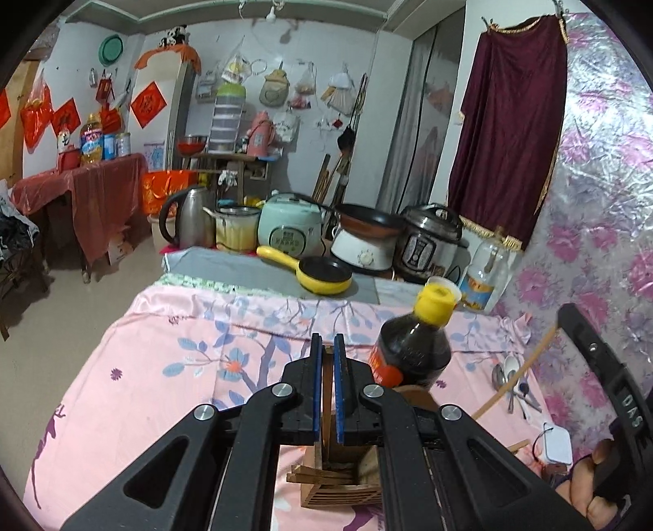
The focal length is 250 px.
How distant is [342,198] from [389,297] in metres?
1.68

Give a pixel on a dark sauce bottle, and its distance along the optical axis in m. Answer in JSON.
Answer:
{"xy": [412, 351], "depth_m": 0.201}

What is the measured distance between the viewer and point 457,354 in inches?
20.41

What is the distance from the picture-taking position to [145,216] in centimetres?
162.2

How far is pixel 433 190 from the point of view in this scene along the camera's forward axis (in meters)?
1.18

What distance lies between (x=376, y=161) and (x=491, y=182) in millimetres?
1422

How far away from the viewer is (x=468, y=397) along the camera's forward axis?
40.4 cm

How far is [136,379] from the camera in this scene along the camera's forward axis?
298 mm

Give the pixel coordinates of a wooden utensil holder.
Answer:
[331, 496]

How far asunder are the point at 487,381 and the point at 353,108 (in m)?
2.25

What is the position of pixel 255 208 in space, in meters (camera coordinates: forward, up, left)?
(0.816, 0.239, 0.248)

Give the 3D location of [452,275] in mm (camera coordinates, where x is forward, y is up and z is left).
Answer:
(909, 11, -495)

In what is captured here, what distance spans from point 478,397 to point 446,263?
0.56 meters

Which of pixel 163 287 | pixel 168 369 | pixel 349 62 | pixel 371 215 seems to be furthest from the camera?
pixel 349 62

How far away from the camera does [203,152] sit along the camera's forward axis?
1649 mm

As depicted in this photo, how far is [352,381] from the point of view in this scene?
88 mm

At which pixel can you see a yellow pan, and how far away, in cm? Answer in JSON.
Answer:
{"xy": [323, 276], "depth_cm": 65.5}

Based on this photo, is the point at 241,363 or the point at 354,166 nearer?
the point at 241,363

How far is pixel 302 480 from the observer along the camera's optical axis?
0.361ft

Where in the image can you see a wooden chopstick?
[327,392]

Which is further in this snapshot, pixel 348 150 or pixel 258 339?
pixel 348 150
